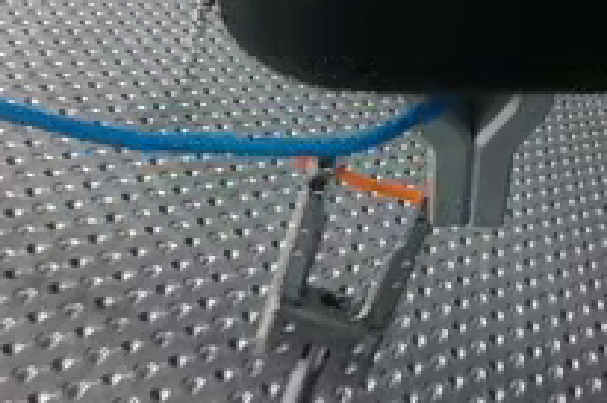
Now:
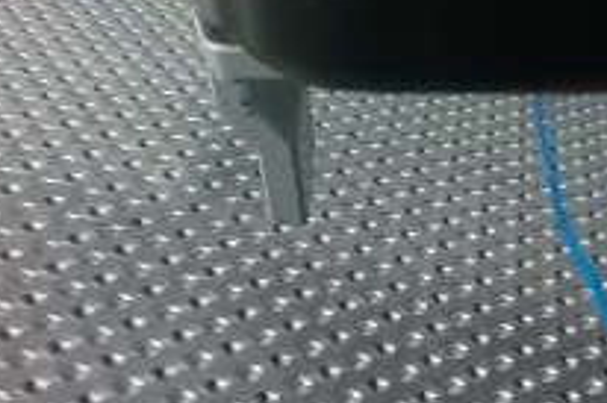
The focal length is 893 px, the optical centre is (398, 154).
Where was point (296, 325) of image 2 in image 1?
[216, 204]
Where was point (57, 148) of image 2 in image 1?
[33, 68]
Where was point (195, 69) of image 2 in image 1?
[151, 28]
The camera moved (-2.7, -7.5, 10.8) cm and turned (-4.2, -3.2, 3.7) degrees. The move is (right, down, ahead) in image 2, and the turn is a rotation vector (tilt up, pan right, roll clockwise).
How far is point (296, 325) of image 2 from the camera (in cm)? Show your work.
In image 1: (216, 204)
Lens distortion: small
Without the rotation = (216, 204) rotated by (4.2, 3.2, -3.7) degrees = (269, 148)
Parallax in y = 148 - 325 = -177 px
Pixels from centre = 148 - 154 = -6 px
Depth = (focal length · move down - pixels from centre · move ahead) / parallax = (893 · (-7.5) - (-6) · 10.8) / (-177) = (-6697.5 - (-64.8)) / (-177) = -6632.7 / (-177) = 37.5 cm
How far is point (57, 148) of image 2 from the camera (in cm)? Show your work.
In image 1: (33, 68)
Lens distortion: small
Without the rotation = (33, 68) rotated by (4.2, 3.2, -3.7) degrees = (80, 26)
Parallax in y = 26 - 148 = -122 px
Pixels from centre = 26 - 154 = -128 px
Depth = (focal length · move down - pixels from centre · move ahead) / parallax = (893 · (-7.5) - (-128) · 10.8) / (-122) = (-6697.5 - (-1382.4)) / (-122) = -5315.1 / (-122) = 43.6 cm
